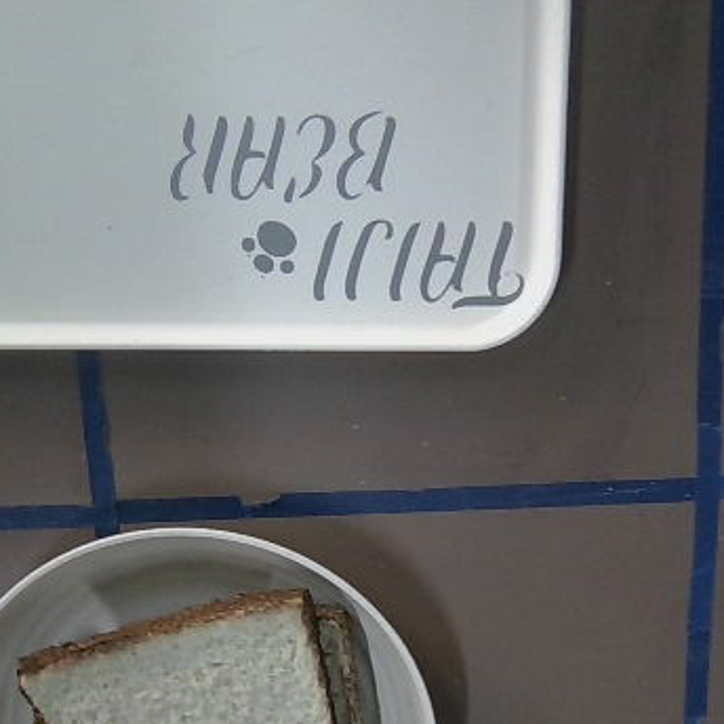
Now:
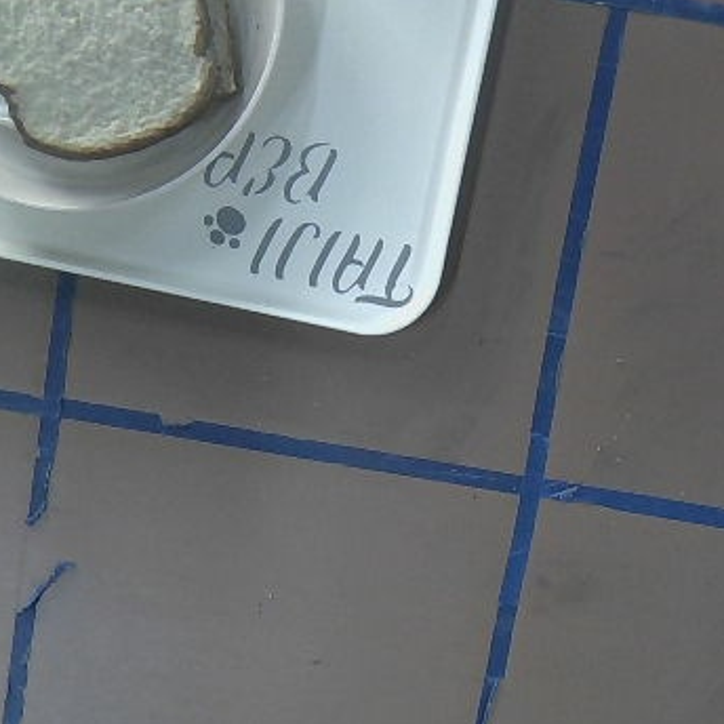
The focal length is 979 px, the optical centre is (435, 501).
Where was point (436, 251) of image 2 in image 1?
[546, 223]
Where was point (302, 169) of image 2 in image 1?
[354, 151]
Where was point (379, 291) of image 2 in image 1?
[481, 289]
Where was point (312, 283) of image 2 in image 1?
[394, 296]
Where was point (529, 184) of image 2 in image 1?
[648, 109]
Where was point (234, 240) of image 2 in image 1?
[286, 263]
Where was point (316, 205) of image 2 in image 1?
[381, 194]
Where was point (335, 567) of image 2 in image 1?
[487, 631]
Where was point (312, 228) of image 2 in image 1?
[382, 226]
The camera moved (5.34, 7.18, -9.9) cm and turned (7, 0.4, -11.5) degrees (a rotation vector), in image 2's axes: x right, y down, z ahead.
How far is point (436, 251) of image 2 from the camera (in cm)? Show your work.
Match in image 1: (546, 223)
Lens distortion: small
Without the rotation = (546, 223) rotated by (-7, -0.4, 11.5) degrees = (576, 374)
Parallax in x = 576 - 436 = 140 px
Pixels from centre = 576 - 435 = 141 px
Depth = (focal length * move right - pixels from centre * move ahead) / parallax = (979 * 5.34 - 141 * (-9.9)) / 140 = (5227.86 - (-1395.9)) / 140 = 6623.76 / 140 = 47.3 cm
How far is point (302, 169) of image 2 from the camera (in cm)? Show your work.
Match in image 1: (354, 151)
Lens distortion: small
Without the rotation = (354, 151) rotated by (-7, -0.4, 11.5) degrees = (407, 271)
Parallax in x = 407 - 302 = 105 px
Pixels from centre = 407 - 435 = -28 px
Depth = (focal length * move right - pixels from centre * move ahead) / parallax = (979 * 5.34 - (-28) * (-9.9)) / 105 = (5227.86 - 277.2) / 105 = 4950.66 / 105 = 47.1 cm
